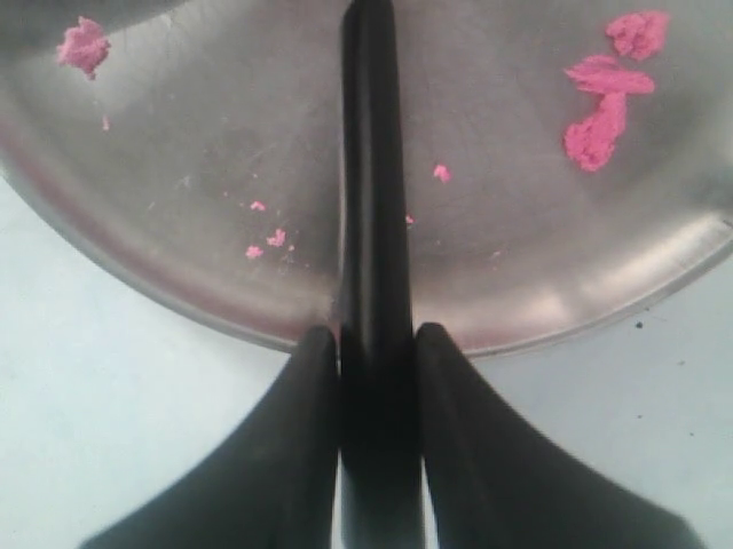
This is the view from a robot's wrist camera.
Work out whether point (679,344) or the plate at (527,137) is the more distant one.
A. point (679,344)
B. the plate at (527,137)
A. point (679,344)
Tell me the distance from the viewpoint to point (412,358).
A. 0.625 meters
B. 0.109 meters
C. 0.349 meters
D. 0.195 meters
B. 0.109 meters
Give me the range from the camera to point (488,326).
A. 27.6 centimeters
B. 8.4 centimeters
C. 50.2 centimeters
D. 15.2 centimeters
D. 15.2 centimeters
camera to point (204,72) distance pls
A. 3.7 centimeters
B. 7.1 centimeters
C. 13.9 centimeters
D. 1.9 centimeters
C. 13.9 centimeters
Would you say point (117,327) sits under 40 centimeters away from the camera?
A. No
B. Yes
B. Yes
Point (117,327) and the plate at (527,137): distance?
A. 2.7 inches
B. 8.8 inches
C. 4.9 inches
C. 4.9 inches
